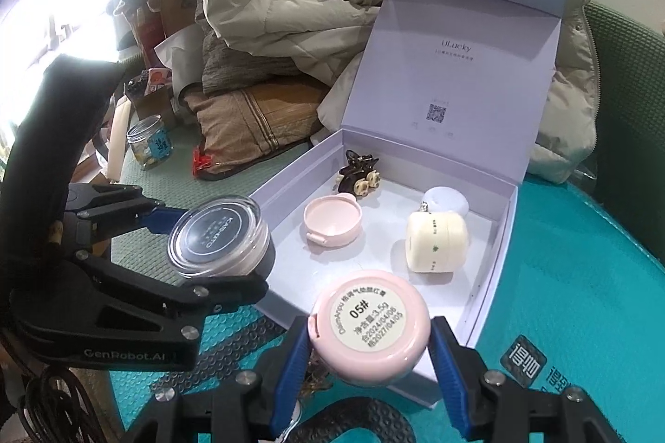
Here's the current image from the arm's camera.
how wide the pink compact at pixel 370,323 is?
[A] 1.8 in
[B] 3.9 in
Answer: A
